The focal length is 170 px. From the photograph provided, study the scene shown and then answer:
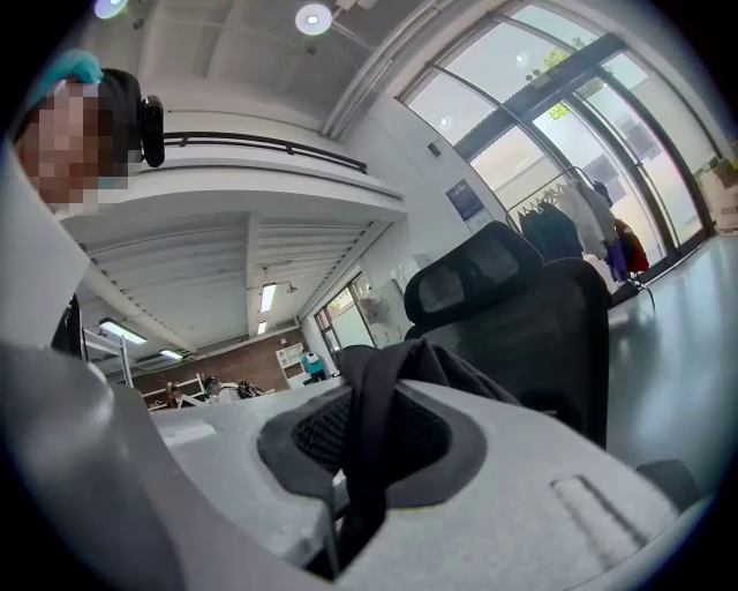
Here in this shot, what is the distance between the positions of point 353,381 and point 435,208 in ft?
8.08

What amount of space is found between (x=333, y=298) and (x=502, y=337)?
4561mm

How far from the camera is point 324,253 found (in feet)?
10.23

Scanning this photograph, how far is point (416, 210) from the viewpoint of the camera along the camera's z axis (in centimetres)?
231.7

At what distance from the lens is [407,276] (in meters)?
2.23

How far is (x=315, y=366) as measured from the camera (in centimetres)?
460.4

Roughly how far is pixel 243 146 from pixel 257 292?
8.000 ft

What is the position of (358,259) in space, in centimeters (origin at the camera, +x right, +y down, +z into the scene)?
(-29.5, -59.8, 337.9)

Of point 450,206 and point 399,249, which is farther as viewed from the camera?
point 399,249

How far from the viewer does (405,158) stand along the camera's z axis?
7.355 ft

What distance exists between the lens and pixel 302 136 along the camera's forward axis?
2408 millimetres

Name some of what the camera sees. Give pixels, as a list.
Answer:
- black strap [375,404]

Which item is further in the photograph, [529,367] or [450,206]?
[450,206]

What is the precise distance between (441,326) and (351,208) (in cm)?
181.4

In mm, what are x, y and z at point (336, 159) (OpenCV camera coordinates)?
(-588, -2060, 2380)

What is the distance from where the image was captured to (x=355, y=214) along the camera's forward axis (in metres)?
2.03

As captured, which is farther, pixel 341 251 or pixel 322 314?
pixel 322 314

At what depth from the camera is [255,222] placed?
4.669ft
